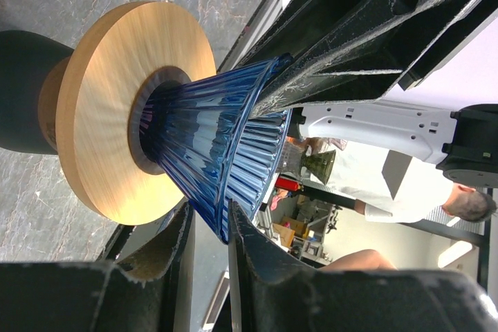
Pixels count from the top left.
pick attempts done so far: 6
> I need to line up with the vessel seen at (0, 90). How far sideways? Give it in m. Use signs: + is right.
-0.132
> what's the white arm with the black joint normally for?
It's a robot arm, used for moving and handling objects.
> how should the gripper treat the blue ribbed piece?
Gently, with a light grip
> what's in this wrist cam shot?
A dark gripper is by a clear blue ribbed glass-like piece against a round wooden disc, with a white robot arm and a person in a white top in the background.
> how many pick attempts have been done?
6 pick attempts have been done so far.
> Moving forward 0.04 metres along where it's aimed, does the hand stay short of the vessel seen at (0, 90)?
Yep
